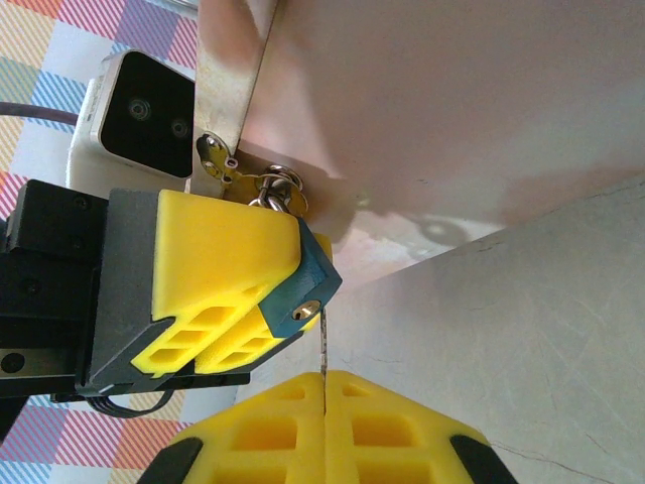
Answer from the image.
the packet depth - No packet in view.
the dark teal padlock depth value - 10.0 cm.
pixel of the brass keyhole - (302, 311)
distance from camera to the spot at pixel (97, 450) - 64.8 cm.
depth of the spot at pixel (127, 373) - 11.2 cm.
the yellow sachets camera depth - Yellow sachets not visible.
